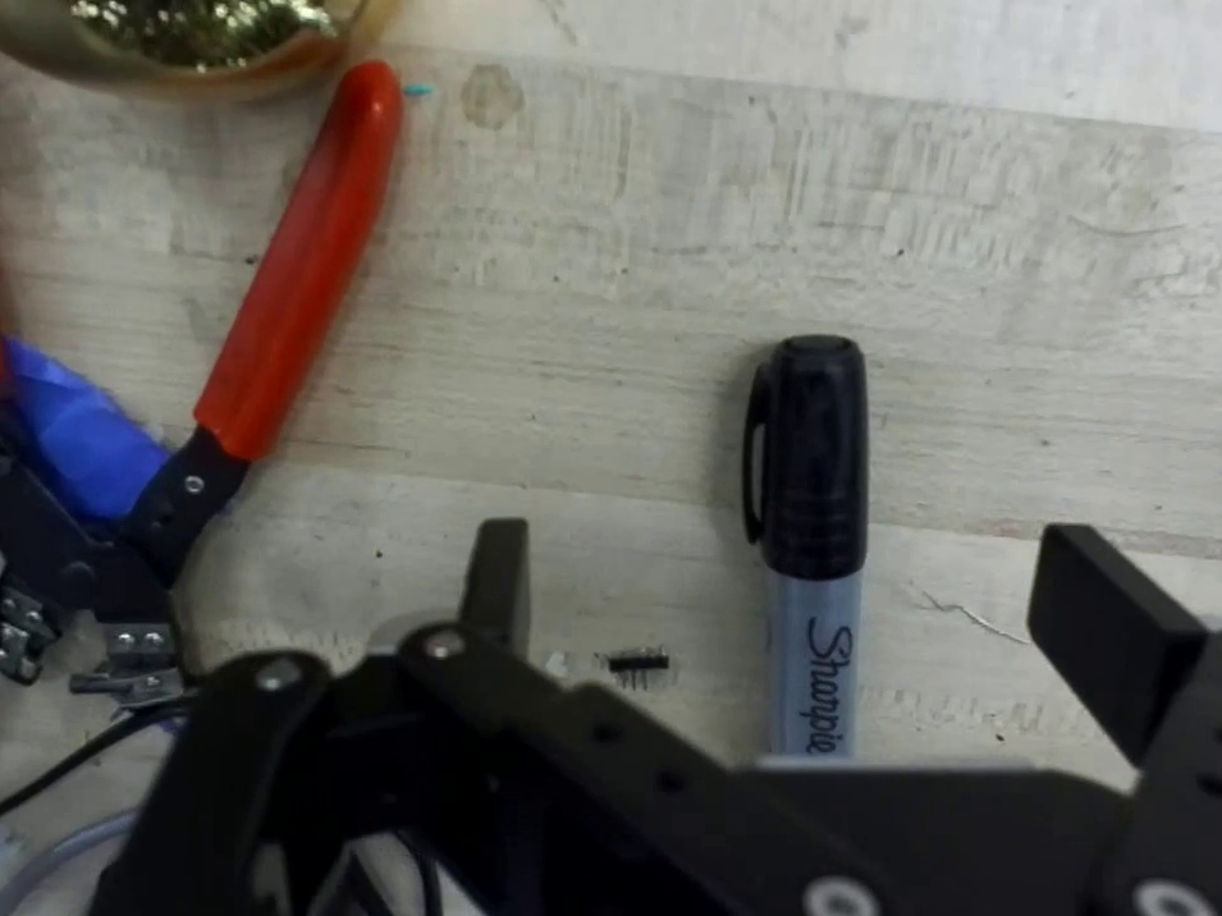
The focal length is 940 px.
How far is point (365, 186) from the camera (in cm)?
18.5
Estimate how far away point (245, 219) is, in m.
0.200
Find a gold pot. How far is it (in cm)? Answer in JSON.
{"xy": [71, 35], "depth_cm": 13.4}
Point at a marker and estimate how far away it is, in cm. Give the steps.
Pixel: (810, 479)
Endpoints: (760, 545), (865, 545)
Apparent size = 865 - 760 = 105 px
True size: about 2.2 cm
Depth = focal length * true size / apparent size = 940 * 2.2 / 105 = 19.7 cm
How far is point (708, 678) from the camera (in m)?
0.241
